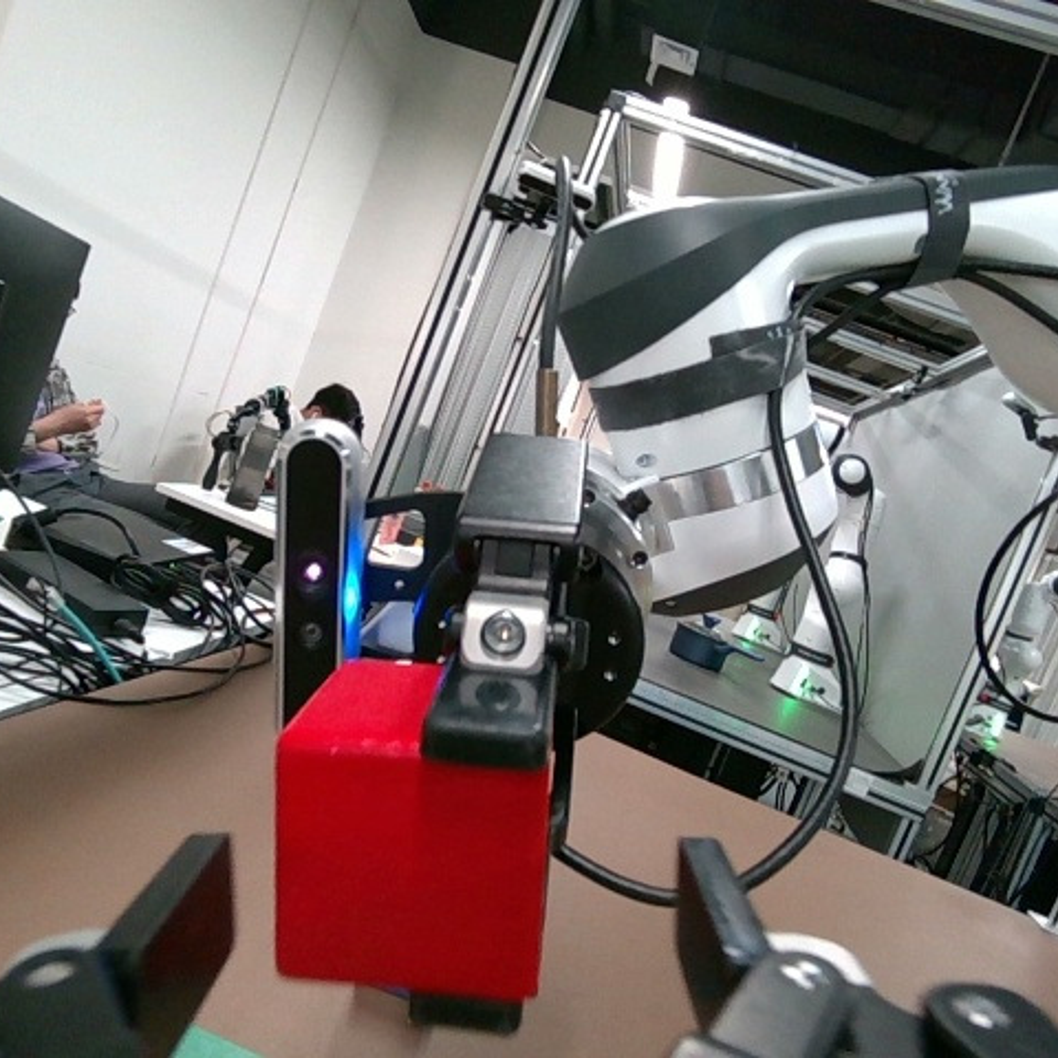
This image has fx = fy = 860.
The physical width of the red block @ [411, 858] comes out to 5.3 cm.
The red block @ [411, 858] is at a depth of 16.9 cm.
